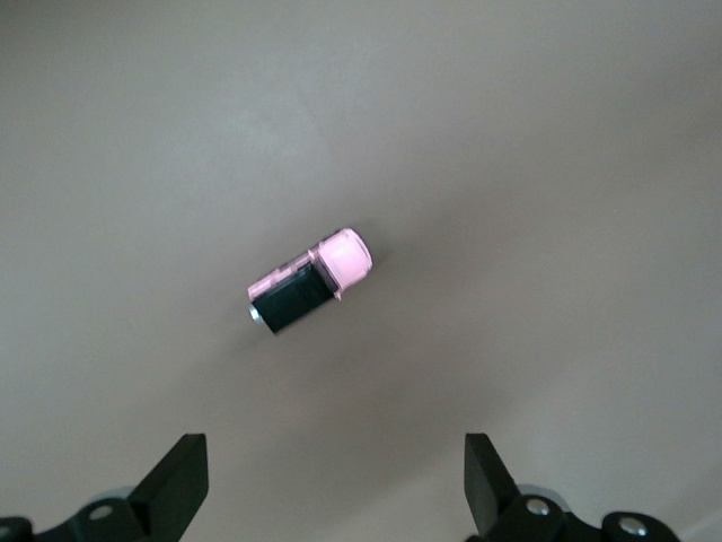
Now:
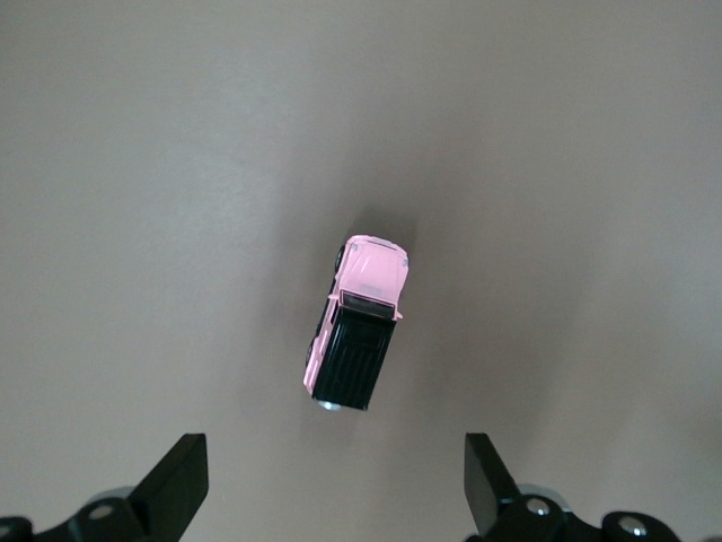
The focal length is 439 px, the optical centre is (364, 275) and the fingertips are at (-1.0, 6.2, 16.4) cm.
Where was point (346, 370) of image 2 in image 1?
[284, 302]
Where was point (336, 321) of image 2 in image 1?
[301, 268]
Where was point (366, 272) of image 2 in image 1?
[339, 256]
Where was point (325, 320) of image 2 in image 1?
[293, 262]
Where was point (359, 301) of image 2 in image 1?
[323, 269]
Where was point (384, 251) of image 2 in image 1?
[359, 252]
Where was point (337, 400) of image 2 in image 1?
[265, 315]
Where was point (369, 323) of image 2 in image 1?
[319, 285]
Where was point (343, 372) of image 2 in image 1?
[281, 301]
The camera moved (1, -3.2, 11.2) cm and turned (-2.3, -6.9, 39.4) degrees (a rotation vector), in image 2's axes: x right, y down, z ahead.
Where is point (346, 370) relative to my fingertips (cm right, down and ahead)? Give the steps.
In image 1: (284, 302)
Lens distortion: small
Without the rotation = (284, 302) rotated by (2.3, 6.9, -39.4) degrees = (363, 312)
Disparity in y = 312 - 370 = -58 px
Pixels from centre = 312 - 275 = 37 px
Depth = (focal length × move down - pixels from centre × move ahead) / disparity = (439 × (-3.2) - 37 × 11.2) / (-58) = (-1404.8 - 414.4) / (-58) = -1819.2 / (-58) = 31.4 cm
Right of the camera = (x - centre x) × depth / focal length = (346 - 364) × 31.4 / 439 = -1.3 cm
Down from the camera = (y - centre y) × depth / focal length = (370 - 275) × 31.4 / 439 = 6.8 cm
From the fingertips = (right, down, depth) - fingertips = (-1.3, 6.8, 31.4) - (-1.0, 6.2, 16.4) = (-0.3, 0.6, 15.0) cm
If I closed now, would that point be between the fingertips? no
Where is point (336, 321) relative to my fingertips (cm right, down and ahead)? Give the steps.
In image 1: (301, 268)
Lens distortion: small
Without the rotation = (301, 268) rotated by (2.3, 6.9, -39.4) degrees = (354, 276)
Disparity in y = 276 - 321 = -45 px
Pixels from centre = 276 - 275 = 1 px
Depth = (focal length × move down - pixels from centre × move ahead) / disparity = (439 × (-3.2) - 1 × 11.2) / (-45) = (-1404.8 - 11.2) / (-45) = -1416 / (-45) = 31.5 cm
Right of the camera = (x - centre x) × depth / focal length = (336 - 364) × 31.5 / 439 = -2.0 cm
Down from the camera = (y - centre y) × depth / focal length = (321 - 275) × 31.5 / 439 = 3.3 cm
From the fingertips = (right, down, depth) - fingertips = (-2.0, 3.3, 31.5) - (-1.0, 6.2, 16.4) = (-1.0, -2.9, 15.1) cm
If I closed now, would that point be between the fingertips? no
